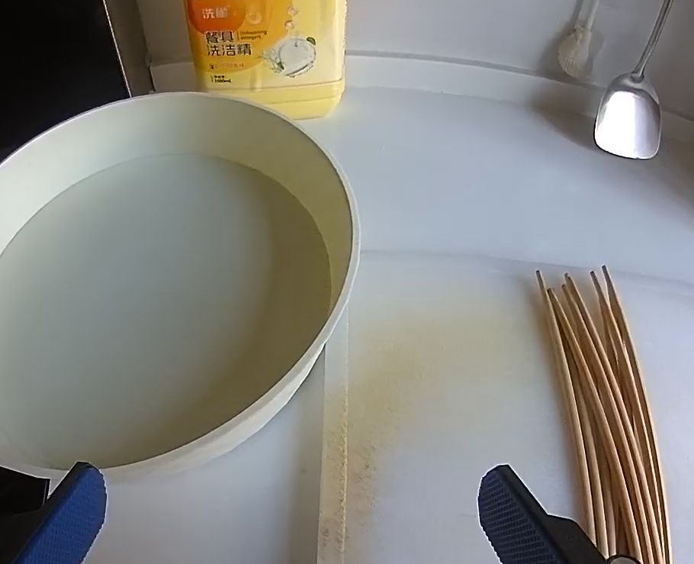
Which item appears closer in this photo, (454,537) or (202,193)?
(454,537)

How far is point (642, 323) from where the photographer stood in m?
0.32

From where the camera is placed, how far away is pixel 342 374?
276mm

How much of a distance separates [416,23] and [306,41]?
0.479 ft

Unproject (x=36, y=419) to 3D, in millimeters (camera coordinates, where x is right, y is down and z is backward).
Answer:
(-185, 79, -226)

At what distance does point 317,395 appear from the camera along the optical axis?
0.27 meters

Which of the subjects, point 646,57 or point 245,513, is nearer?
point 245,513

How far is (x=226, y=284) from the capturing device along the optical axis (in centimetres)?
29.2

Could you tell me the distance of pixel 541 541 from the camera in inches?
3.03

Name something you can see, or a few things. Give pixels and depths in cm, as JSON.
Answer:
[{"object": "yellow detergent bottle", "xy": [265, 8], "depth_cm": 33.0}, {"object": "cutting board", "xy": [437, 436], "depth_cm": 25.7}, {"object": "chopsticks", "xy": [606, 405], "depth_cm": 26.5}]

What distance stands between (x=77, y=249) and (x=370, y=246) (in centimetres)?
21.7

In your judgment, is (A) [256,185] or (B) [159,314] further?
(A) [256,185]

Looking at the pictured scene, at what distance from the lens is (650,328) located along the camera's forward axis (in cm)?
31.6

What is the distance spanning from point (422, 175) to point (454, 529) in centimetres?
28.4

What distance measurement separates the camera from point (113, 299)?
0.28m

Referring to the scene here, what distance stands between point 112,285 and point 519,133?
415 mm

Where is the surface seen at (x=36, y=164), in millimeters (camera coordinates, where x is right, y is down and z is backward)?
(-240, -101, -303)

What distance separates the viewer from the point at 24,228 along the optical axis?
310 mm
